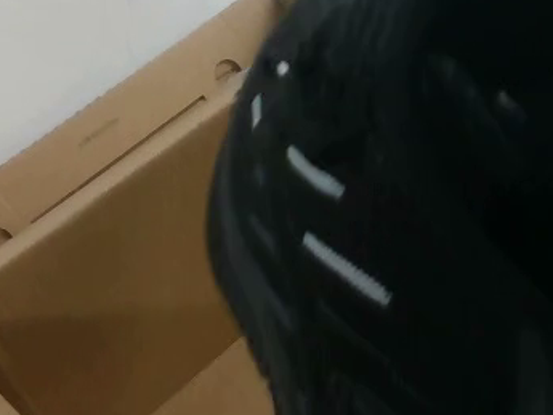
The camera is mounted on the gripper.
Range to the spot at pixel column 231, row 42 in inches? Round it. about 26 inches
which one is more distant the spot at pixel column 80, row 82 or the spot at pixel column 2, row 263 the spot at pixel column 80, row 82
Estimate how far from the lens the spot at pixel column 225, row 106 is. Use inches. Round it. about 18 inches
closest to cam between the spot at pixel column 16, row 60 and the spot at pixel column 202, row 404? the spot at pixel column 202, row 404
Give me the depth of the spot at pixel column 90, row 92. Use inches. Round it. about 26 inches
